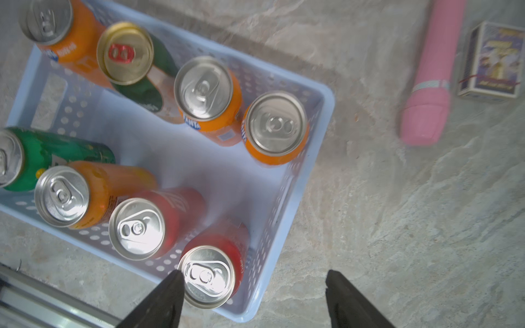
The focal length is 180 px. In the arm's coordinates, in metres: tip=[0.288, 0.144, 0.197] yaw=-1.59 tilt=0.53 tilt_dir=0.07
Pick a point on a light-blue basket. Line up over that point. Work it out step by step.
Light-blue basket: at (256, 193)
Going straight down, the gripper lands at: (262, 216)
Error right in the picture ≈ -0.010 m
Error up in the picture ≈ 0.033 m
Picture right, in the arm's axes = (cos(yaw), sin(yaw)) = (cos(-1.59), sin(-1.59)) = (-0.019, -1.000)
Picture up, in the arm's axes = (-sin(yaw), cos(yaw)) = (1.000, -0.019)
Move = error right * picture right + error up * picture up = -0.010 * (-0.019, -1.000) + 0.033 * (1.000, -0.019) = (0.033, 0.009) m
Target = tip + move = (0.288, 0.144) + (0.033, 0.009) = (0.321, 0.153) m
Length of the move = sqrt(0.033^2 + 0.009^2) = 0.034 m
Lined up already (within 0.02 m)? 0.034 >= 0.02, so no
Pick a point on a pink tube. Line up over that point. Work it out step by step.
Pink tube: at (427, 108)
Going straight down, the gripper lands at: (262, 216)
Error right in the picture ≈ 0.204 m
Error up in the picture ≈ 0.135 m
Picture right, in the arm's axes = (cos(yaw), sin(yaw)) = (cos(-1.59), sin(-1.59)) = (-0.019, -1.000)
Picture up, in the arm's axes = (-sin(yaw), cos(yaw)) = (1.000, -0.019)
Move = error right * picture right + error up * picture up = 0.204 * (-0.019, -1.000) + 0.135 * (1.000, -0.019) = (0.131, -0.207) m
Target = tip + move = (0.288, 0.144) + (0.131, -0.207) = (0.419, -0.063) m
Length of the move = sqrt(0.131^2 + (-0.207)^2) = 0.245 m
Lined up already (within 0.02 m)? 0.245 >= 0.02, so no
